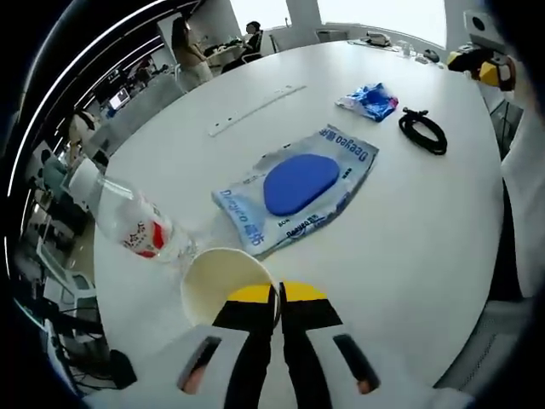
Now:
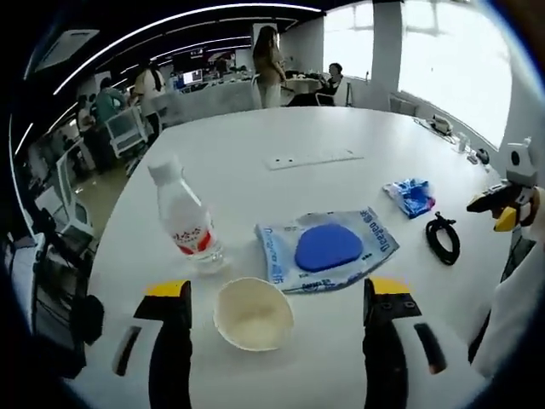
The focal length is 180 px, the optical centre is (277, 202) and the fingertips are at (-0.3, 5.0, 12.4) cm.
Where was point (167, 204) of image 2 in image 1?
[110, 217]
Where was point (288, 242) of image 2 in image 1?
[252, 195]
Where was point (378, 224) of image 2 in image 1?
[345, 137]
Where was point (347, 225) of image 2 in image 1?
[311, 150]
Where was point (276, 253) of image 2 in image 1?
[244, 212]
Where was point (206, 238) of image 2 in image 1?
[156, 230]
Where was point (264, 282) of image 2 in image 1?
[223, 249]
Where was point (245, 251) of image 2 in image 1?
[215, 226]
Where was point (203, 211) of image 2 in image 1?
[137, 201]
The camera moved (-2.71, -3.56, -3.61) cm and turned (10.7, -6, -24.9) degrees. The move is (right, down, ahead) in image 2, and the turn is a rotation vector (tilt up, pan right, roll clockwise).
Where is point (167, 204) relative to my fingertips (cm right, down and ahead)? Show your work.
Match in image 1: (110, 217)
Lens distortion: too large to triangulate
Depth ~ 14.9 cm
Right of the camera ~ -10.5 cm
Down from the camera ~ 0.2 cm
Offset = (right, down, depth) - fingertips = (-10.5, 0.2, 14.9) - (-0.3, 5.0, 12.4) = (-10.2, -4.8, 2.5) cm
If I closed now, would that point be between the fingertips? no
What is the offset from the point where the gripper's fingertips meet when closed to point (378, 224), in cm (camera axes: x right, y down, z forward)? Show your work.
Match in image 1: (345, 137)
Lens distortion: too large to triangulate
Depth ~ 27.7 cm
Right of the camera ~ 17.6 cm
Down from the camera ~ 3.9 cm
Offset = (right, down, depth) - fingertips = (17.6, 3.9, 27.7) - (-0.3, 5.0, 12.4) = (17.9, -1.1, 15.3) cm
If I closed now, would that point be between the fingertips? no
